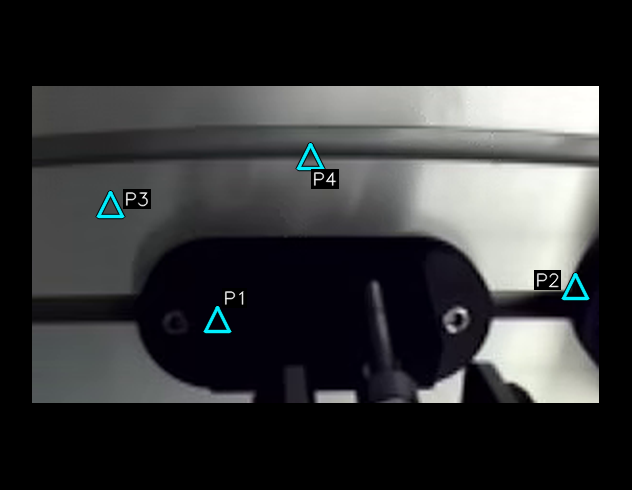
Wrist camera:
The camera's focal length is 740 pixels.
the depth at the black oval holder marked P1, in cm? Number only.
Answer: 20.8
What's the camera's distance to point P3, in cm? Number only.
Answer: 20.8
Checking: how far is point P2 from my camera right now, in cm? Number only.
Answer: 22.5
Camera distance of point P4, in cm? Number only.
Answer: 20.9
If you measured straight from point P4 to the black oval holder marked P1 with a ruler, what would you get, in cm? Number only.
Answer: 5.3
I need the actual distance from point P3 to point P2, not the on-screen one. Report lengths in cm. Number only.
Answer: 14.5
